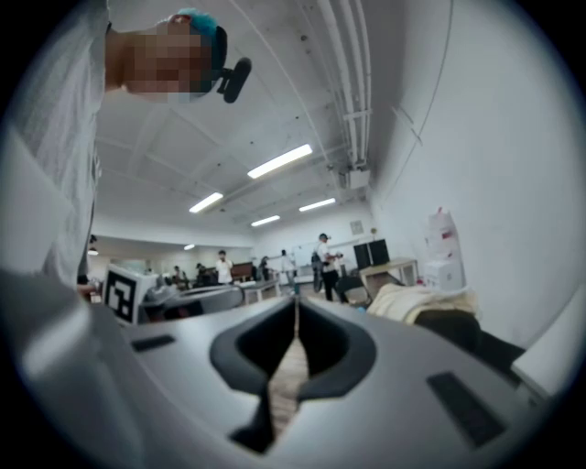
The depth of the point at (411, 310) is 0.22 m.
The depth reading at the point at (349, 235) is 5.41 m.
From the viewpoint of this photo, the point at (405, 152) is 1.46 m away.
